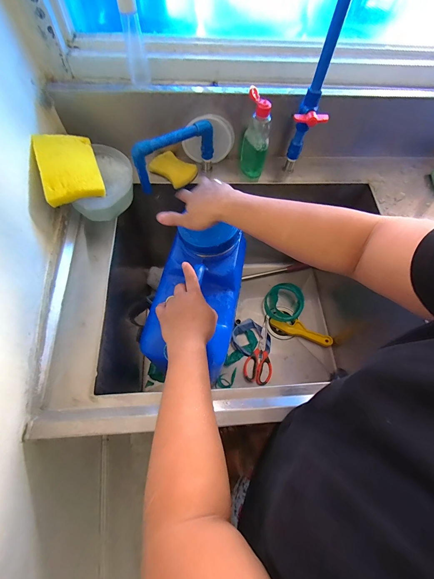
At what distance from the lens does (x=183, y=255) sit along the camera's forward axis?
0.54 metres

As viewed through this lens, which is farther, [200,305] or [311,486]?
[200,305]

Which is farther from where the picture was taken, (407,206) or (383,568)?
(407,206)

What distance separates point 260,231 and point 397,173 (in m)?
0.54

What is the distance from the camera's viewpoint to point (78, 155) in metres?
0.49

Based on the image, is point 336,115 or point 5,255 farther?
point 336,115

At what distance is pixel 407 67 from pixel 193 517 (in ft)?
3.00

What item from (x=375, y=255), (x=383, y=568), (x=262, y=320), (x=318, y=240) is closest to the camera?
(x=383, y=568)

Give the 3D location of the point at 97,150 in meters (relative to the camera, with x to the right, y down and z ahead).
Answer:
(-0.255, -0.296, 0.563)

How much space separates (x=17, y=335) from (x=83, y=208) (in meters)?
0.26

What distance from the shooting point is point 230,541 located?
0.20 metres

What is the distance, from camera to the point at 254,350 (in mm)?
836

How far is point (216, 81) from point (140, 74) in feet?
0.54

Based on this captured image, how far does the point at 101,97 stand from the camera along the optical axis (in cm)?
52.9

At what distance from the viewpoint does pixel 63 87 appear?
1.681ft

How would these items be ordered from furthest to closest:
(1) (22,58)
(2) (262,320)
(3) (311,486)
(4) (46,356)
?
(2) (262,320)
(1) (22,58)
(4) (46,356)
(3) (311,486)

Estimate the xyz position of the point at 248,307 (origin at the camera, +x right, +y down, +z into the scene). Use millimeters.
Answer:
(108, 62, 906)

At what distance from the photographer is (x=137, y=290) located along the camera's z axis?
88.3 centimetres

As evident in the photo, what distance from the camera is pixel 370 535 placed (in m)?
0.14

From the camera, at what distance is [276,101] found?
553 millimetres

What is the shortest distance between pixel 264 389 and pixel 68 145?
564mm

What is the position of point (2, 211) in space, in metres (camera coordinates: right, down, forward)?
(-0.315, -0.115, 0.388)

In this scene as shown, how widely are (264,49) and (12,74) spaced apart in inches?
19.57
